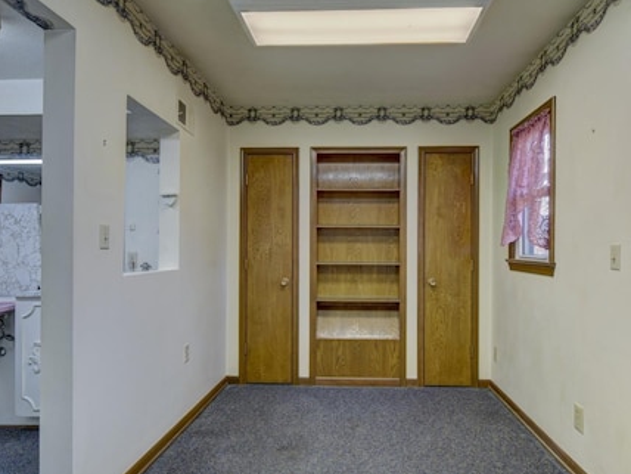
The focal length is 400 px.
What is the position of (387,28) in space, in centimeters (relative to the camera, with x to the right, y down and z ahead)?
(44, -124, 235)

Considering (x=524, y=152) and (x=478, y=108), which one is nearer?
(x=524, y=152)

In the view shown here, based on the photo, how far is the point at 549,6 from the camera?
6.59 feet

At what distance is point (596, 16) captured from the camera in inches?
73.8

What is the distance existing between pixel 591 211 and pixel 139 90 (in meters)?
2.48

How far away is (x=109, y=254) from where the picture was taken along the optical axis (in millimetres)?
1978

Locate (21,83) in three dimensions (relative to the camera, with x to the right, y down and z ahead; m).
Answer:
(-1.95, -1.02, 2.84)

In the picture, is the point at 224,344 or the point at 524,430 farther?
the point at 224,344

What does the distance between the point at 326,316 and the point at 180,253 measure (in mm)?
1579

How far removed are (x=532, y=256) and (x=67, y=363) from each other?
288 cm

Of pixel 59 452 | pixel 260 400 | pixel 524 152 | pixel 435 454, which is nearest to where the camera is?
pixel 59 452

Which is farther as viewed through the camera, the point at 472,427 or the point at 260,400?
the point at 260,400

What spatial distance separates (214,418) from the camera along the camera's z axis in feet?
9.66

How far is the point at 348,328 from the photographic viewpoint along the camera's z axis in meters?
3.71

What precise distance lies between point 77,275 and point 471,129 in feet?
10.4

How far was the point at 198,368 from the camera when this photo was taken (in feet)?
10.1

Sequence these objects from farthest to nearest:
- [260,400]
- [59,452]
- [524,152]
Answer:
[260,400], [524,152], [59,452]

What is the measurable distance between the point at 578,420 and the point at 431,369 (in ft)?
5.04

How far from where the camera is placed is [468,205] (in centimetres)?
349

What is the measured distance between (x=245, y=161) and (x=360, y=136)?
1.09m

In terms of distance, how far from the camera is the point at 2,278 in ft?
10.5

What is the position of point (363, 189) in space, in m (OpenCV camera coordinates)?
(0.46, -0.43, 3.65)

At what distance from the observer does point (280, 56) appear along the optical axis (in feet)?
8.72
